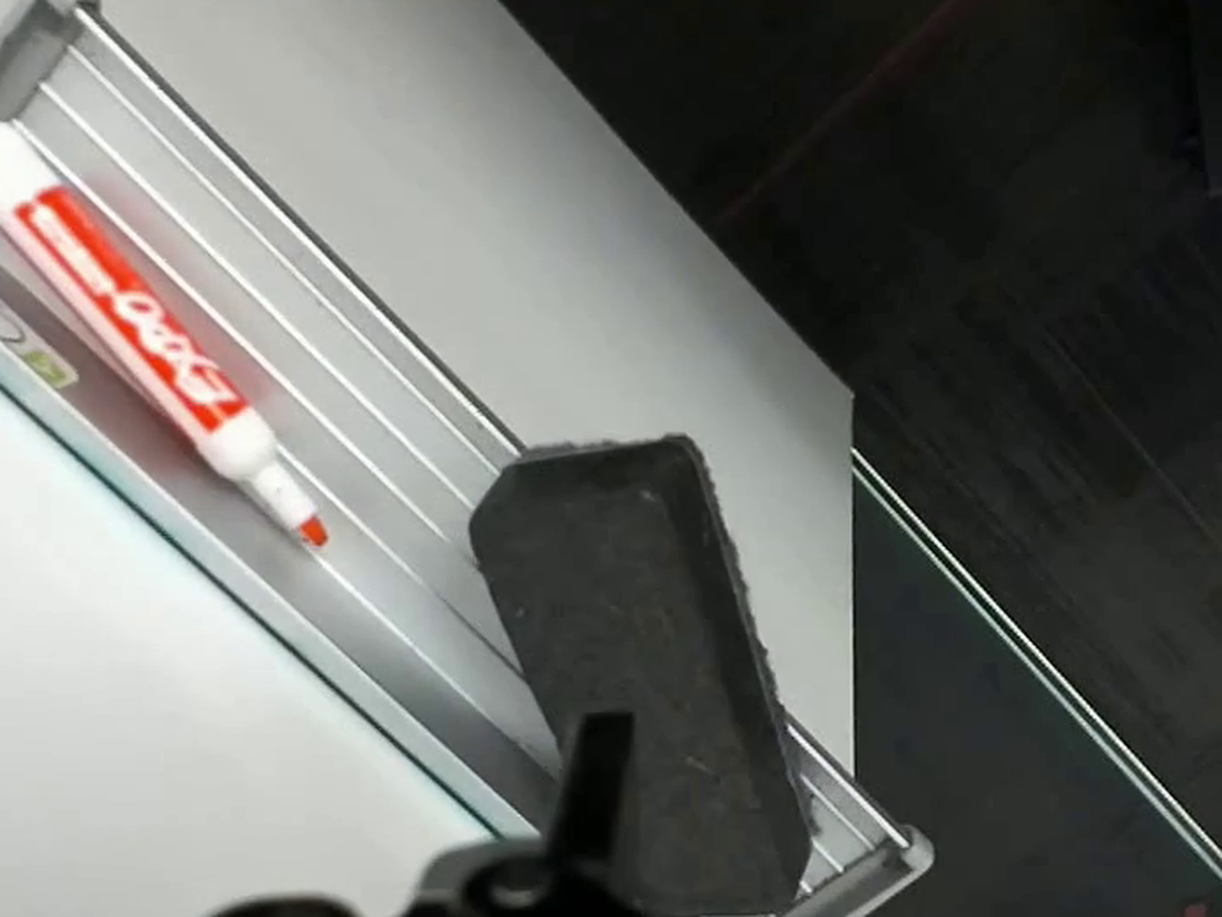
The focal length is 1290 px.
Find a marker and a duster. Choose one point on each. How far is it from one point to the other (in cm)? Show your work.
Marker: pixel (129, 325), depth ≈ 30.5 cm
Duster: pixel (639, 669), depth ≈ 30.6 cm
Gap in the image plane ≈ 14.5 cm
Depth gap = 30.6 − 30.5 = 0.1 cm
Distance = √(gap in the image plane² + depth gap²) = √(14.5² + 0.1²) = 14.5 cm
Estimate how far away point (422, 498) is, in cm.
33.2
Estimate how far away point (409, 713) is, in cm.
32.6
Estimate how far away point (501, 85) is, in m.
1.039
